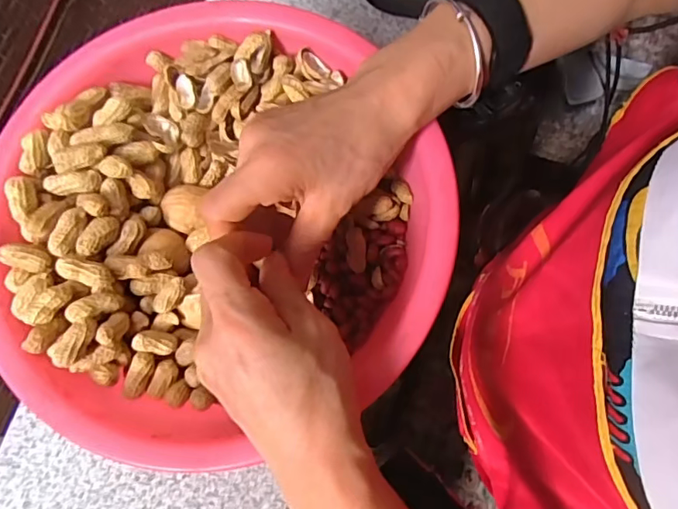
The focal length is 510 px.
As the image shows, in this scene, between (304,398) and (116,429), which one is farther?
(116,429)

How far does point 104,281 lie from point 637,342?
27.6 cm

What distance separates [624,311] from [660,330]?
14 millimetres

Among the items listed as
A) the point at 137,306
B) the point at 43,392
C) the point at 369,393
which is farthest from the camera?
the point at 137,306

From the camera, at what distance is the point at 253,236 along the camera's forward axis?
266mm

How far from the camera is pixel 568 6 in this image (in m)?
0.275

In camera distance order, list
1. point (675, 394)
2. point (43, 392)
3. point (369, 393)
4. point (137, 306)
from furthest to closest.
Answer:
point (137, 306) > point (43, 392) > point (369, 393) > point (675, 394)

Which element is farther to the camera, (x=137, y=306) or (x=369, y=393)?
(x=137, y=306)

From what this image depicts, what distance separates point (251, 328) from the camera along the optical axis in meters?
0.226

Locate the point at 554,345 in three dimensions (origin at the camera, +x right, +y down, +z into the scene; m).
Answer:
(0.109, 0.046, 0.243)

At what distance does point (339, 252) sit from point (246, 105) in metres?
0.108

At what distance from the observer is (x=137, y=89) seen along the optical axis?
0.352 meters

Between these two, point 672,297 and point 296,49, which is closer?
point 672,297

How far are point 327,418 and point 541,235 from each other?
19.3 cm

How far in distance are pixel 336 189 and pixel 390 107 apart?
51mm

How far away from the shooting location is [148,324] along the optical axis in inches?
12.87

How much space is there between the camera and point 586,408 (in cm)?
20.3

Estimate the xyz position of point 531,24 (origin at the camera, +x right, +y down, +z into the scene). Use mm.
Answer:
(107, -127, 274)

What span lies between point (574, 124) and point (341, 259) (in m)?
0.591

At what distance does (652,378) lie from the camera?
16.7 centimetres

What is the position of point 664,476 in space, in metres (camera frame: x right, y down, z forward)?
(0.109, 0.075, 0.155)

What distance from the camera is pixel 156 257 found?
0.325 metres

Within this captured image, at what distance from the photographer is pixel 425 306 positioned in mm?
274
